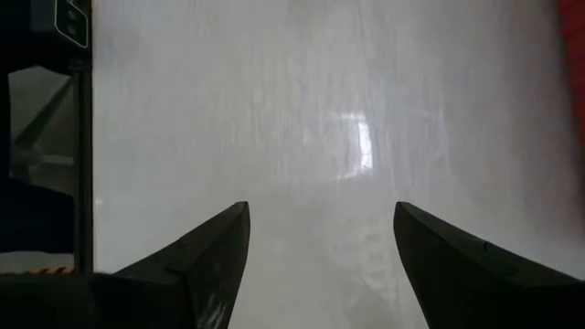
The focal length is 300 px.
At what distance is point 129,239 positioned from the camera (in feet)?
1.098

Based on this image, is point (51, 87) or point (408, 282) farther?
point (51, 87)

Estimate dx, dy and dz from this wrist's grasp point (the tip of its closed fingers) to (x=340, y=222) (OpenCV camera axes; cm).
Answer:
(4.3, 4.7, 23.5)

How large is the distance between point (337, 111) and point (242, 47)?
13.9cm

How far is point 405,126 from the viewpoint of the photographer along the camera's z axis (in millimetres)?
356

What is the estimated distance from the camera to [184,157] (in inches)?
13.61

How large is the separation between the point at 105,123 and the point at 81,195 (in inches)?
3.40

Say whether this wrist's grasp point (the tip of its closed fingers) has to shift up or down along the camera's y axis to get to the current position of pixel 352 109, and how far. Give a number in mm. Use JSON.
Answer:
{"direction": "up", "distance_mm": 87}

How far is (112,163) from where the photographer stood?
34.2 cm

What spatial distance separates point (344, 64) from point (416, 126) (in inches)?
4.55

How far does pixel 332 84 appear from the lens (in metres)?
0.358

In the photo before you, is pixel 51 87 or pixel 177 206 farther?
pixel 51 87

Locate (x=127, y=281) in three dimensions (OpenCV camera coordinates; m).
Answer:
(-0.023, 0.016, 0.040)

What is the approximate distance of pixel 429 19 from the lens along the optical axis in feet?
1.214

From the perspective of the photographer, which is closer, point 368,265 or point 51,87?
point 368,265

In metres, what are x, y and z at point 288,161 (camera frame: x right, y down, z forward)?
(-0.007, -0.005, 0.349)

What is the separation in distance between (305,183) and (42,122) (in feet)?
3.438

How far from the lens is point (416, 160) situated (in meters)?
0.353

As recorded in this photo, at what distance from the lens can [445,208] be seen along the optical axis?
34.9 cm

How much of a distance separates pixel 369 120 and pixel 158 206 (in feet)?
0.879

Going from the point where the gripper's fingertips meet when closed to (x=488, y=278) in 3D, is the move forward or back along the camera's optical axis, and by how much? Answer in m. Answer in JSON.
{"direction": "back", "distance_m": 0.048}

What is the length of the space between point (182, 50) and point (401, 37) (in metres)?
0.271

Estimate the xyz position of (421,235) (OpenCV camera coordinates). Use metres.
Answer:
(0.037, 0.020, 0.086)

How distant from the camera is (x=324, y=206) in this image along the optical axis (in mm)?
345

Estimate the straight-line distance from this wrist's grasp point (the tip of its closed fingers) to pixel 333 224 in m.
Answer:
0.242
